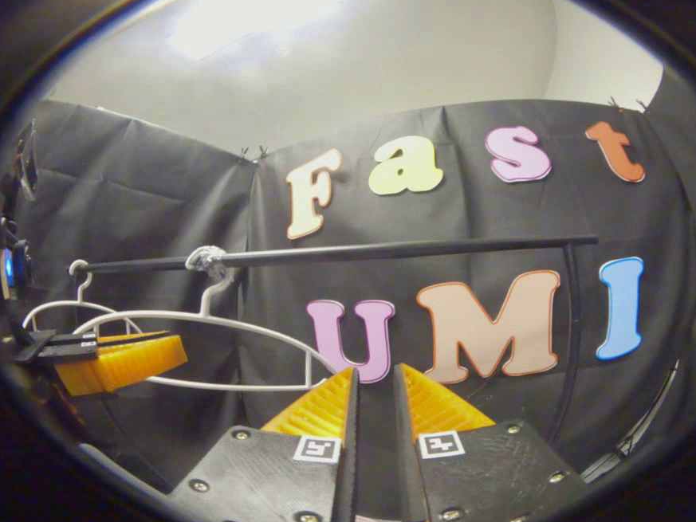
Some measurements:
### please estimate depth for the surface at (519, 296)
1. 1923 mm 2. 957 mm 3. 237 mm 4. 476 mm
4

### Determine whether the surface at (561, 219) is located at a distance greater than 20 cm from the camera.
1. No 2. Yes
2

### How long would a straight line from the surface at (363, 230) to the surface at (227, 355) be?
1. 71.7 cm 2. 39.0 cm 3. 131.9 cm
1

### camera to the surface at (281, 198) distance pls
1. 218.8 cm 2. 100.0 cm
2

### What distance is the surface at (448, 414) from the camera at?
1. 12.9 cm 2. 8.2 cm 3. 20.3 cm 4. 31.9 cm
2

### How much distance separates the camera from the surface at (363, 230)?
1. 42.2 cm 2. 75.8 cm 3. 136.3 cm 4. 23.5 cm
2

